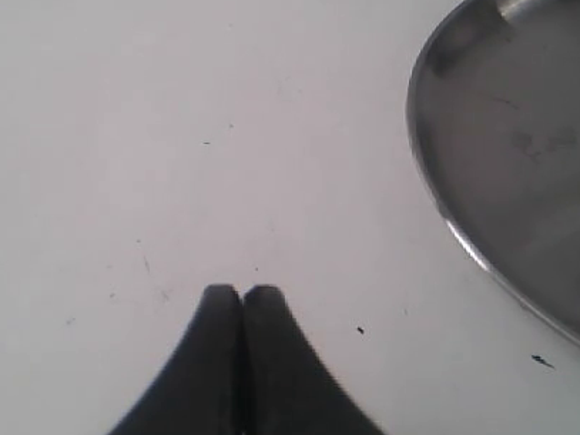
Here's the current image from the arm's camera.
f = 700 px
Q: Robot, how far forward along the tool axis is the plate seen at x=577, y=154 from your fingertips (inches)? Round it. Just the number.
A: 7
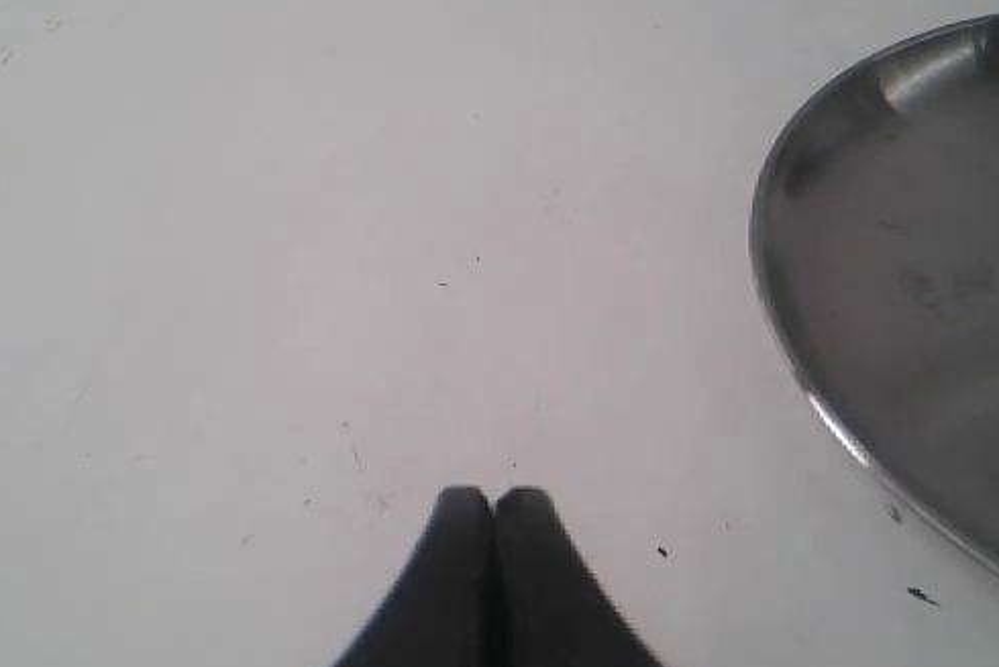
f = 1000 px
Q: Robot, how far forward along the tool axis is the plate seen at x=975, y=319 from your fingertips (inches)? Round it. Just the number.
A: 6
